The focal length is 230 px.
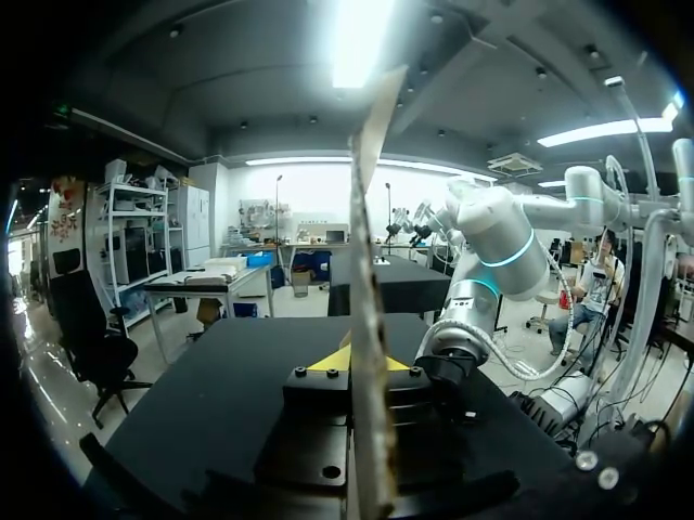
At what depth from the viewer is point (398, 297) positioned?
48.54 inches

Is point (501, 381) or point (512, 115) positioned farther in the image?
point (512, 115)

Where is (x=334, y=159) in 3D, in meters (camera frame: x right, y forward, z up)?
(-0.449, 4.174, 2.159)

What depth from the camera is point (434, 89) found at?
2148mm

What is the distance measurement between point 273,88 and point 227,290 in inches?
123.28

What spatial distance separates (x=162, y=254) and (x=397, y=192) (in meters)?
4.355

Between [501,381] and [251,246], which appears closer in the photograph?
[501,381]

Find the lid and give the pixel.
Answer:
[364, 260]

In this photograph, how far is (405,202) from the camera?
14.722ft

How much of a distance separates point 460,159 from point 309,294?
13.972 feet

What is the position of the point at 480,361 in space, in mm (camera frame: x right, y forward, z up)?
(187, 287, -141)

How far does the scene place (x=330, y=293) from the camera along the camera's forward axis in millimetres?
1213

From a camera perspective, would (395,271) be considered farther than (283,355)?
Yes

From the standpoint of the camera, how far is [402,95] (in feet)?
9.021

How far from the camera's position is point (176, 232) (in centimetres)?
264.9

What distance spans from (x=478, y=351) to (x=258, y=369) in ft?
1.417

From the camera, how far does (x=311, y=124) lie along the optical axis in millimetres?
3821

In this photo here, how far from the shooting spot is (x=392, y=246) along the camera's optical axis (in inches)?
143.62
